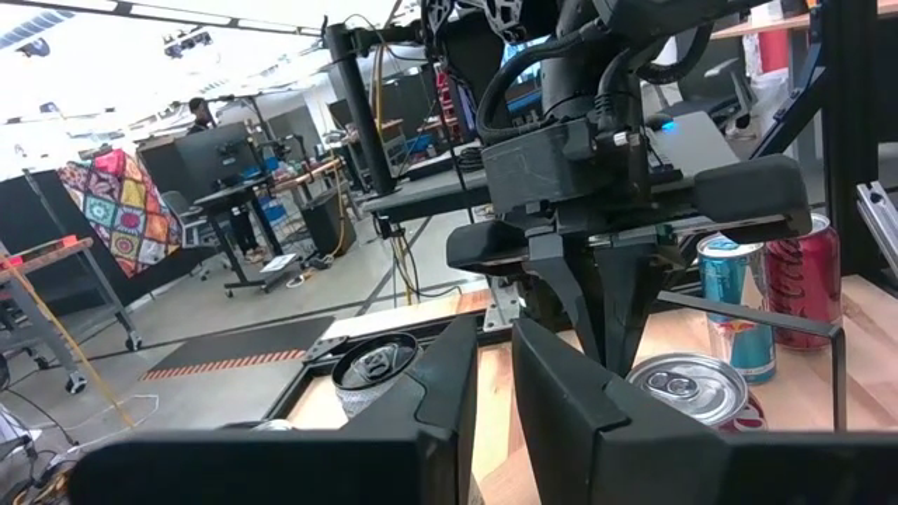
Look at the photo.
**Question:** In the wrist camera, up or down from the end effector centerline, how far is the cola can @ (688, 379)?
**Answer:** 7.7 centimetres down

**Question:** The blue can @ (731, 261) vs. the red can @ (800, 258) — which is nearer the gripper?
**Answer:** the blue can

**Question:** Tell me if the cola can @ (688, 379) is further right than the fingers.
**Answer:** yes

**Question:** How far must you still advance to be level with the cola can @ (688, 379)?
**Answer:** 9.2 centimetres

